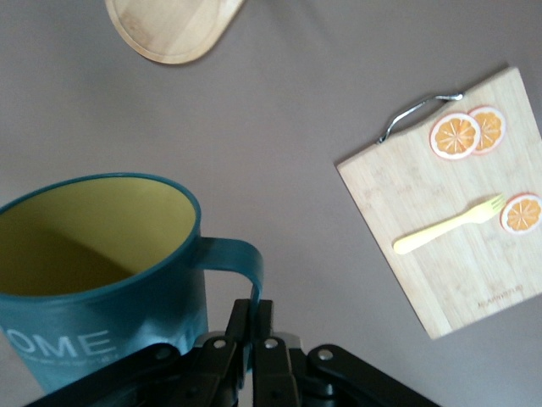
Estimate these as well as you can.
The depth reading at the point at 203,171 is 44.3 centimeters.
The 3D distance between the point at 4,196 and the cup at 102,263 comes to 39.8 centimeters.
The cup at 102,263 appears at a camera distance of 18.2 centimeters.
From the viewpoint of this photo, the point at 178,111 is 41.6 centimeters away.
